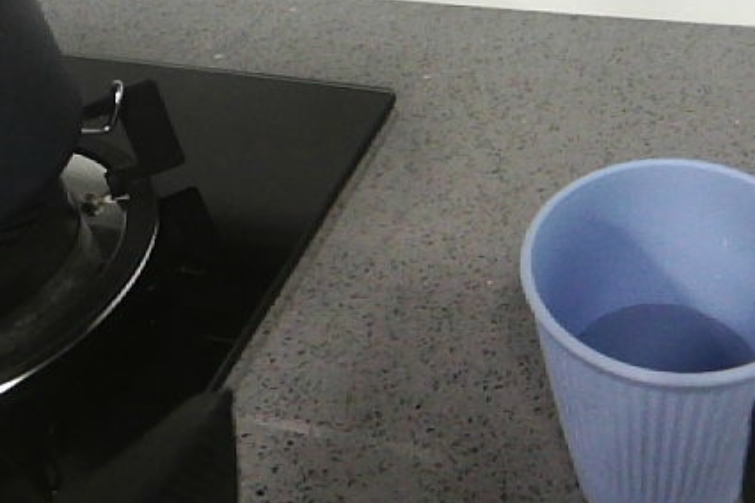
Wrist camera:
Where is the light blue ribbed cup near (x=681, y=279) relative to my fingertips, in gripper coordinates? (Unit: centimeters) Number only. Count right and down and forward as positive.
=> +6, +5, +16
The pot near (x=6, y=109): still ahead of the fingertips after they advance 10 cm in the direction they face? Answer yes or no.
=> Yes.
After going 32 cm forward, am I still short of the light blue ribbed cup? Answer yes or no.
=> No.
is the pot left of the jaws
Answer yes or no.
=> Yes.
